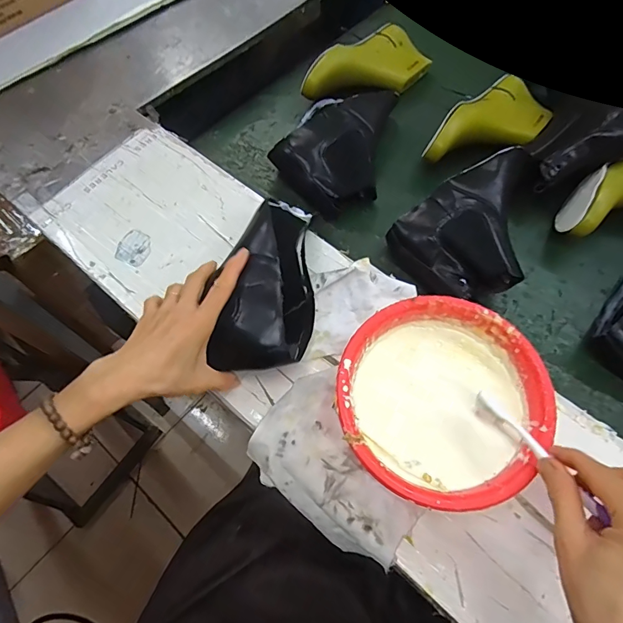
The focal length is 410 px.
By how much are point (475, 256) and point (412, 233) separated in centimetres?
8.1

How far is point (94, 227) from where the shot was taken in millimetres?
563

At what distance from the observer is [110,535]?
1.083 metres

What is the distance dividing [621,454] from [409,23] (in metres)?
0.838

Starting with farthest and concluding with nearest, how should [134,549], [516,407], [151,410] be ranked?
1. [151,410]
2. [134,549]
3. [516,407]

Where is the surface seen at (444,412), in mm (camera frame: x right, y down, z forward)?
(130, 99, 405)

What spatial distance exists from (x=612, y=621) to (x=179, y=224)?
22.30 inches

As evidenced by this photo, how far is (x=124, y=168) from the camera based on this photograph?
1.998 feet

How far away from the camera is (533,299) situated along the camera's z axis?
21.12 inches

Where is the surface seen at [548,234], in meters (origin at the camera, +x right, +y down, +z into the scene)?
(0.337, -0.109, 0.590)

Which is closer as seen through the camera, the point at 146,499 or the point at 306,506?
the point at 306,506

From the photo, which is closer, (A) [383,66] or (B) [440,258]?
(B) [440,258]

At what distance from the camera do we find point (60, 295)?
998mm

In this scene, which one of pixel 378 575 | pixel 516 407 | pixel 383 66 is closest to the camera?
pixel 516 407

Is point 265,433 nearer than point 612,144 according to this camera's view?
Yes

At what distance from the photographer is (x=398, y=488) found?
0.351 metres

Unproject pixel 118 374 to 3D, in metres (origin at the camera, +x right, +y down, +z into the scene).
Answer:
(-0.166, 0.054, 0.356)

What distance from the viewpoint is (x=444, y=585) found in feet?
1.254

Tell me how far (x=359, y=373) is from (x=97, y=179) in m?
0.475

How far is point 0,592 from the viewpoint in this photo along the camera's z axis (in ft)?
3.133

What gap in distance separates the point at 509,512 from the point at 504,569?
0.162 feet

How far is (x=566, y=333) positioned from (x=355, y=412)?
0.305 meters

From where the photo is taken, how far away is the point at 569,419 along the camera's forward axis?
0.434m
